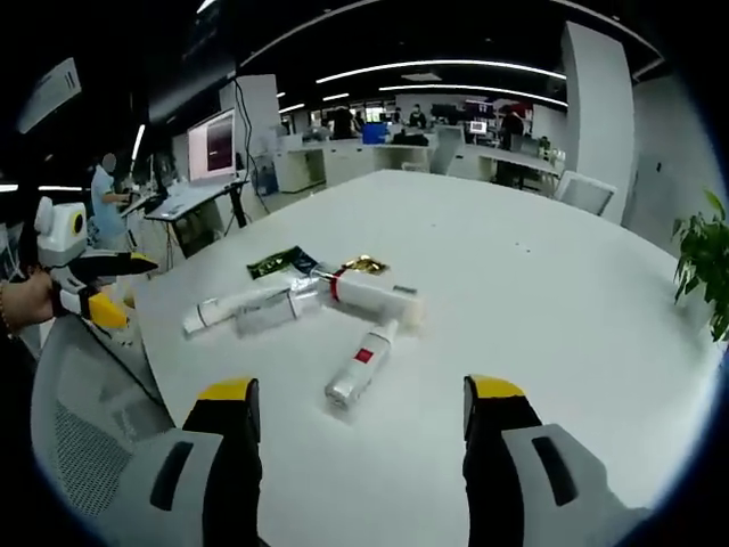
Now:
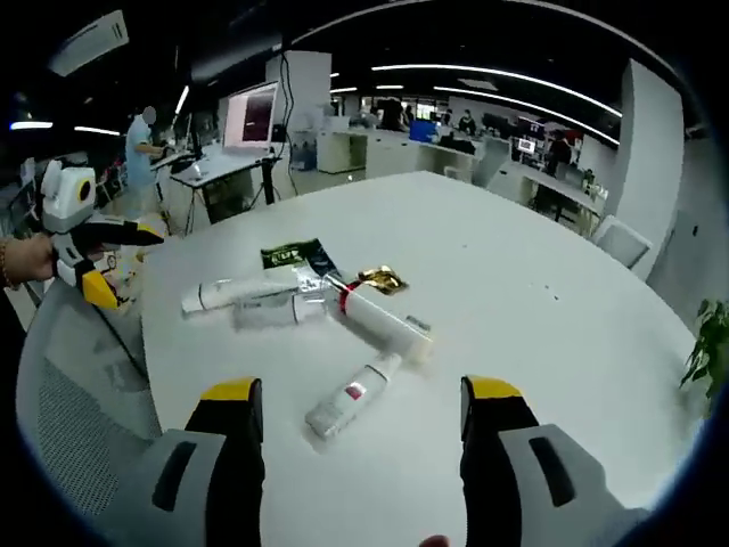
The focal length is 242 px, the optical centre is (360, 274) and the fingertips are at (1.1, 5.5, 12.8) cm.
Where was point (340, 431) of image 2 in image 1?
[359, 396]
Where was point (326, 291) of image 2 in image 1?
[316, 284]
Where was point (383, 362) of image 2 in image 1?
[382, 328]
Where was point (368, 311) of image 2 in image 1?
[358, 290]
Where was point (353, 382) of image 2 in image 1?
[361, 349]
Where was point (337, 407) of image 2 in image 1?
[352, 374]
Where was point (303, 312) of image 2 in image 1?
[300, 306]
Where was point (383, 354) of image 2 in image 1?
[380, 324]
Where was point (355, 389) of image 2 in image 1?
[365, 352]
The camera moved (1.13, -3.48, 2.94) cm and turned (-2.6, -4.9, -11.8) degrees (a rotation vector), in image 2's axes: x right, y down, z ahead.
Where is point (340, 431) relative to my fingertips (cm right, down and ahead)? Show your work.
In image 1: (359, 396)
Lens distortion: too large to triangulate
Estimated depth: about 19.6 cm
Right of the camera: about -2.0 cm
Down from the camera: about 15.1 cm
From the fingertips = (right, down, depth) - fingertips = (-2.0, 15.1, 19.6) - (1.1, 5.5, 12.8) = (-3.1, 9.6, 6.8) cm
Is that point where the fingertips would close? no
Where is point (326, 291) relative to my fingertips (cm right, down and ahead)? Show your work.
In image 1: (316, 284)
Lens distortion: small
Corrected for the turn = (316, 284) rotated by (2.6, 4.9, 11.8) degrees = (337, 266)
Shift in y = 266 - 291 = -25 px
Pixels from centre = 266 - 274 = -8 px
Depth = (focal length * move down - pixels from centre * move ahead) / shift = (242 * (-3.48) - (-8) * 2.94) / (-25) = (-842.16 - (-23.52)) / (-25) = -818.64 / (-25) = 32.7 cm
Right of the camera = (x - centre x) * depth / focal length = (326 - 360) * 32.7 / 242 = -4.6 cm
Down from the camera = (y - centre y) * depth / focal length = (291 - 274) * 32.7 / 242 = 2.3 cm
From the fingertips = (right, down, depth) - fingertips = (-4.6, 2.3, 32.7) - (1.1, 5.5, 12.8) = (-5.7, -3.2, 19.9) cm
Is that point where the fingertips would close? no
